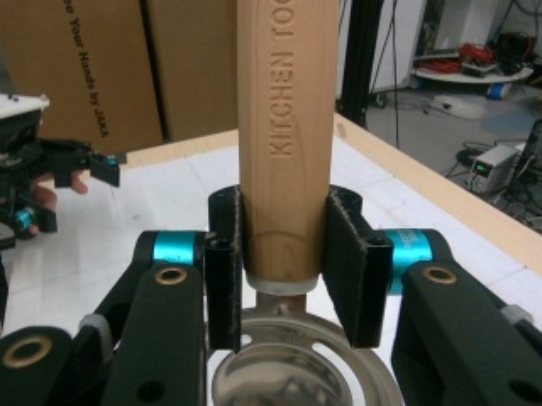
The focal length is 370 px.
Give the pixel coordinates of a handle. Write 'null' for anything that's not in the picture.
(283, 127)
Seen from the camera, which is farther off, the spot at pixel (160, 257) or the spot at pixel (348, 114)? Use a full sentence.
In terms of distance to the camera, between the spot at pixel (160, 257) and the spot at pixel (348, 114) the larger belongs to the spot at pixel (348, 114).
